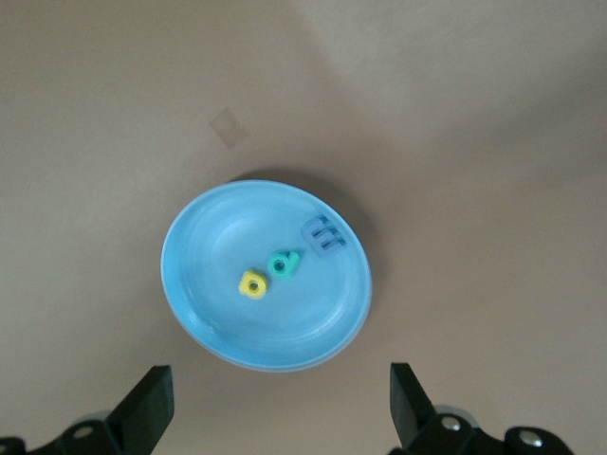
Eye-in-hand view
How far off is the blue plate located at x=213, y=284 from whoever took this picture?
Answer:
368 millimetres.
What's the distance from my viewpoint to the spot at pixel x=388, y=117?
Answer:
299 millimetres.
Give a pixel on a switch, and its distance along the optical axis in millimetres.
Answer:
No switch in this image.
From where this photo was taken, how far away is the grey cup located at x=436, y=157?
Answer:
Not in this picture.
